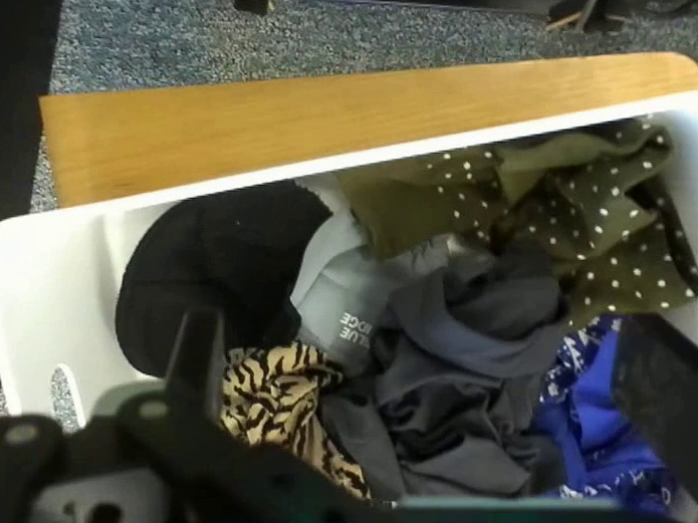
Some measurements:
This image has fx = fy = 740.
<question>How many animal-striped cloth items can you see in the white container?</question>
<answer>Just one.</answer>
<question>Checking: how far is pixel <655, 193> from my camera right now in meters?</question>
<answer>around 0.422 metres</answer>
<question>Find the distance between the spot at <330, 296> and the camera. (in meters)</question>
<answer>around 0.460 metres</answer>
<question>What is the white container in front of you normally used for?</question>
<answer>It is normally used for holding or carrying things such as laundry.</answer>
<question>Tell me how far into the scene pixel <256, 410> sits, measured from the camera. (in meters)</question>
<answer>around 0.456 metres</answer>
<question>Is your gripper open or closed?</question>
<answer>My gripper is open, with its two fingers spread apart.</answer>
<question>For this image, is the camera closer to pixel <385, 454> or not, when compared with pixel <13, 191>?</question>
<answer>yes</answer>
